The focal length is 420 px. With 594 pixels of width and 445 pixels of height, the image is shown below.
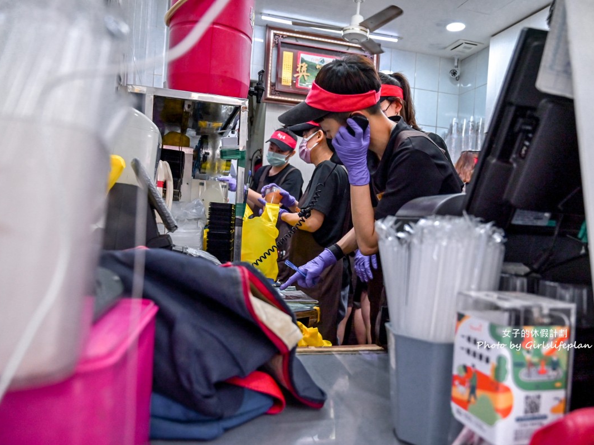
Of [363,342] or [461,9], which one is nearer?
[363,342]

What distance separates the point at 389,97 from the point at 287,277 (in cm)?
113

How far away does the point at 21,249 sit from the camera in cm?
31

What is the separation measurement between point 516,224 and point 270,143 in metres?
3.08

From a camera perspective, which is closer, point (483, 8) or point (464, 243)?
point (464, 243)

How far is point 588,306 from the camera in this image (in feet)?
1.60

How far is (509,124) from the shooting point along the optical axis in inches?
21.5

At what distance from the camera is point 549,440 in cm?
38

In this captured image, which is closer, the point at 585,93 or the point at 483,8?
the point at 585,93

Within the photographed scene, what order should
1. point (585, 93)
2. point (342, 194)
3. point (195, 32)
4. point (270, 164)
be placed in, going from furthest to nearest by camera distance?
point (270, 164)
point (342, 194)
point (585, 93)
point (195, 32)

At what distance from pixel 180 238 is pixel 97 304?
1371 millimetres

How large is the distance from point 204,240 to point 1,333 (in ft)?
5.52

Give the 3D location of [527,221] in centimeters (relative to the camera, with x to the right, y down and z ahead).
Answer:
(33, 0, 60)

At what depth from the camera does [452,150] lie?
495 centimetres

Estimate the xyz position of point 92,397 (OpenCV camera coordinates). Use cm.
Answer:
(-16, 14, 34)

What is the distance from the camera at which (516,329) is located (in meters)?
0.40

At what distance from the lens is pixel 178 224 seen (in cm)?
181

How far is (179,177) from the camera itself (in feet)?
6.65

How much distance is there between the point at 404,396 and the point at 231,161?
1948mm

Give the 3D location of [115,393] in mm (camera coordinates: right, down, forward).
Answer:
(-152, 143, 358)

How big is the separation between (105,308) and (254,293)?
20cm

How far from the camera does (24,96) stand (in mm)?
325

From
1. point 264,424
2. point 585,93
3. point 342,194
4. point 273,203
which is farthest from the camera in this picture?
point 273,203
